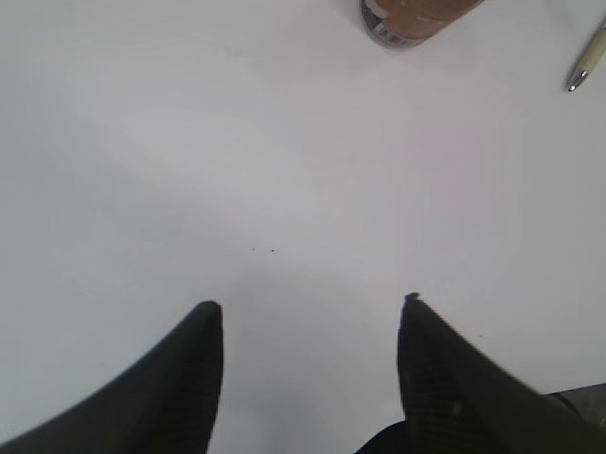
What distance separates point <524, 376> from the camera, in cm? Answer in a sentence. In camera coordinates, point <524, 376> has a depth of 34.7 cm.
